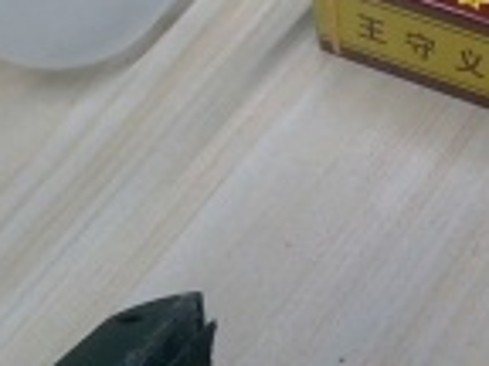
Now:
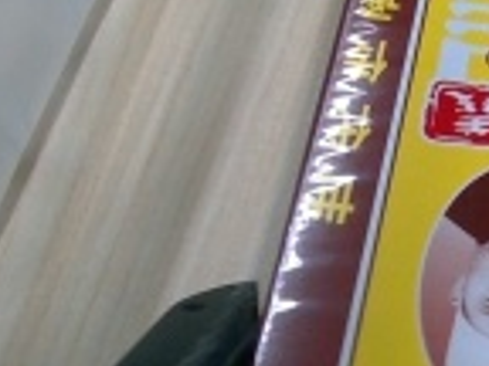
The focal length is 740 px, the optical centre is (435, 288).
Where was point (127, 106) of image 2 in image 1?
out of view
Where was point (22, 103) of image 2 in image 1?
out of view
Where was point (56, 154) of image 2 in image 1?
[191, 17]
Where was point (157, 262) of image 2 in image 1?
[238, 92]
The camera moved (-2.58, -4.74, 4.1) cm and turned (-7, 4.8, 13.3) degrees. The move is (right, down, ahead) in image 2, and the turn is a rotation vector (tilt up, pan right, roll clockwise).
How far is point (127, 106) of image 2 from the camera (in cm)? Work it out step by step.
Match in image 1: out of view, so can't triangulate
Depth by eye: about 12.7 cm
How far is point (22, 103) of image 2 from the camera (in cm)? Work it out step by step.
Match in image 1: out of view, so can't triangulate
Depth by eye: about 11.2 cm
